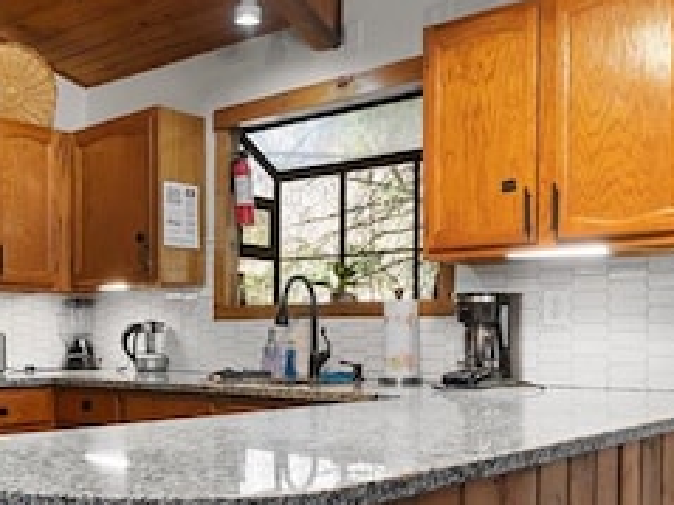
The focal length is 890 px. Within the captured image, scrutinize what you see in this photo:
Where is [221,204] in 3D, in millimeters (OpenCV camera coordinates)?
(-562, -218, 4282)

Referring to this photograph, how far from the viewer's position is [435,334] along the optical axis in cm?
350

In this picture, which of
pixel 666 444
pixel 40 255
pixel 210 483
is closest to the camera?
pixel 210 483

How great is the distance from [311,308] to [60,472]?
2751 mm

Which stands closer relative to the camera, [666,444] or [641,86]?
[666,444]

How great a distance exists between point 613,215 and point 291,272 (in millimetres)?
1837

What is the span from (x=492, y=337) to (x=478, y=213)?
45 centimetres

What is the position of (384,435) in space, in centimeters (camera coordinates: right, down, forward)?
(8, 30, 146)

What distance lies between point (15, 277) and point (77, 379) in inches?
27.3

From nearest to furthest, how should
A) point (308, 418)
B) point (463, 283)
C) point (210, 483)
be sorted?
point (210, 483), point (308, 418), point (463, 283)

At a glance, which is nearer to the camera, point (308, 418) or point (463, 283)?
point (308, 418)

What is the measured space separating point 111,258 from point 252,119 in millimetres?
921

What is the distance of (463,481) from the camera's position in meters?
1.16

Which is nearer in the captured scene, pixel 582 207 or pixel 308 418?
pixel 308 418

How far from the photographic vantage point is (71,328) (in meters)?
4.72

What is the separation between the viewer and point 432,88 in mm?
3156

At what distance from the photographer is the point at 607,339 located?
120 inches

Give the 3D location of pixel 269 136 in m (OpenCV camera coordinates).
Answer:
(-0.34, -0.54, 4.39)

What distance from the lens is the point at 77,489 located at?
0.90 m

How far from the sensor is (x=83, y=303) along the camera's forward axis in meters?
4.77

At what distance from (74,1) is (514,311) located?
253 cm

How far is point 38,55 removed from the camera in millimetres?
4596

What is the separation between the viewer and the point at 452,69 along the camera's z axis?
3.11m
